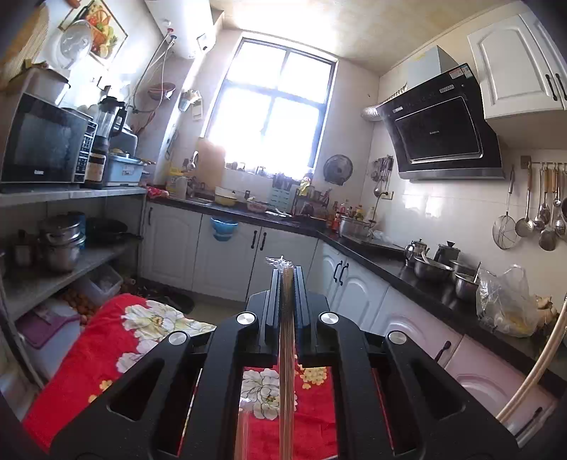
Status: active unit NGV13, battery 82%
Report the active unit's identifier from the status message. The active unit is NGV13.
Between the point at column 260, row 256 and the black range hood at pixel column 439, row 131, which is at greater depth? The point at column 260, row 256
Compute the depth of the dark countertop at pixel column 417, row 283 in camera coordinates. About 0.63 m
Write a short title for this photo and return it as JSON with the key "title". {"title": "Gripper View of a Sunlit Kitchen"}
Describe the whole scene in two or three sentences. This is a kitchen with white cabinets, a dark countertop and a bright window at the back. A black range hood and hanging utensils are on the right, while a microwave and pots sit on shelves on the left. In the foreground, dark gripper fingers reach over a red cloth with a floral pattern.
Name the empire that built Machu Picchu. Machu Picchu was built by the Inca Empire.
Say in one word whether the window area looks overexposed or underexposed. Overexposed
